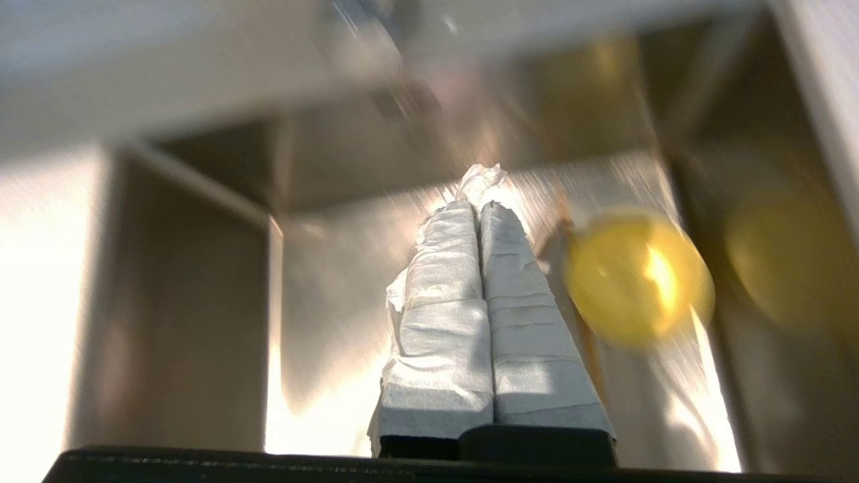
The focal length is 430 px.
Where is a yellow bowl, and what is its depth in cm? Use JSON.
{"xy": [636, 274], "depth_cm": 42.8}
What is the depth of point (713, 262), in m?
0.393
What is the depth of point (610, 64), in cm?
32.7
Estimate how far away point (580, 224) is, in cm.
46.5
